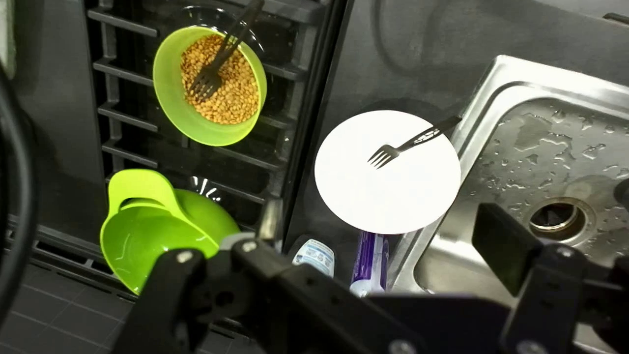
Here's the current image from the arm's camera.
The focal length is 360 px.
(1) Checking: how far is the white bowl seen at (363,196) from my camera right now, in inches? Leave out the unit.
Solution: 20.0
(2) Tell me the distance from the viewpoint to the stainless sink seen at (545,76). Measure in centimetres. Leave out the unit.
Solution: 41.5
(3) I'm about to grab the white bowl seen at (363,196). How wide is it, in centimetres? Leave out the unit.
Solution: 18.0
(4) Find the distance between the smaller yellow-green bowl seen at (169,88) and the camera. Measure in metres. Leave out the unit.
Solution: 0.390
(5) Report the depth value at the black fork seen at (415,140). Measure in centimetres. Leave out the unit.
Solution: 43.0
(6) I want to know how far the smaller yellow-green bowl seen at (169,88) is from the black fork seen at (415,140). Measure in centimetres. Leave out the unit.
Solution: 28.4
